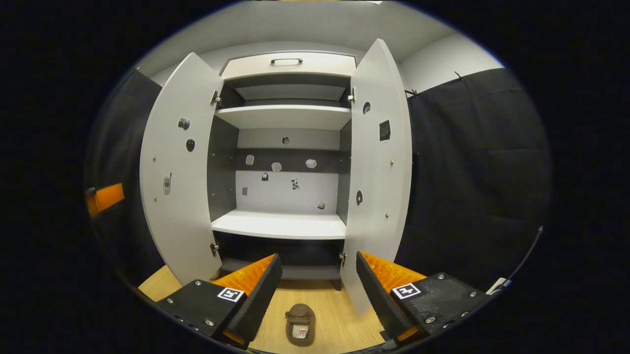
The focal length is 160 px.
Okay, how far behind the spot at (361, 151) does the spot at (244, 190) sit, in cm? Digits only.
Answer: 33.2
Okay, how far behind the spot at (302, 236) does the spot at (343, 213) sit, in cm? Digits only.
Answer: 18.0
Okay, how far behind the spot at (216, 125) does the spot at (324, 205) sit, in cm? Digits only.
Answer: 30.6
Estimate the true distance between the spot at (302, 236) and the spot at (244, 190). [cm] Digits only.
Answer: 43.3
